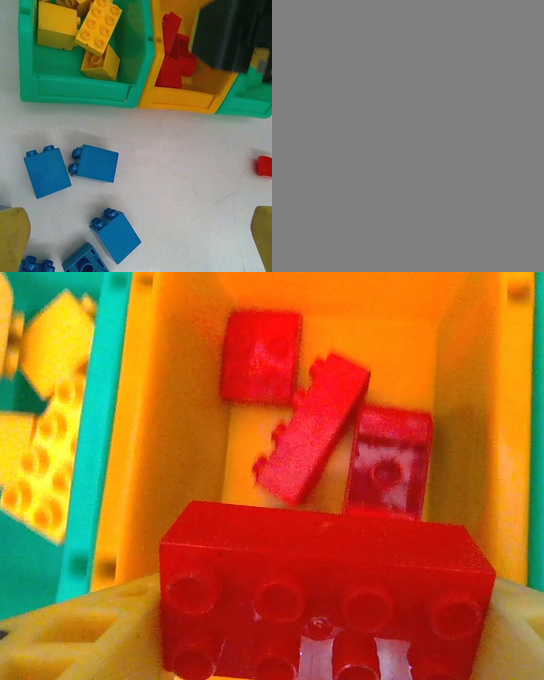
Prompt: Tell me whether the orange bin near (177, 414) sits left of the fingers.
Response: yep

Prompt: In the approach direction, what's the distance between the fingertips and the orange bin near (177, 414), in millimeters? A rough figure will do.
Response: The orange bin near (177, 414) is 56 millimetres ahead.

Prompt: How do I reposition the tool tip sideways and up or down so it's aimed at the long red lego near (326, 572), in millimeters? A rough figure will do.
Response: The move is 1 millimetre right and 22 millimetres up.

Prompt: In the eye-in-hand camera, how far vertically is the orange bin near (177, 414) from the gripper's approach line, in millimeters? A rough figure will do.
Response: Should be 24 millimetres up.

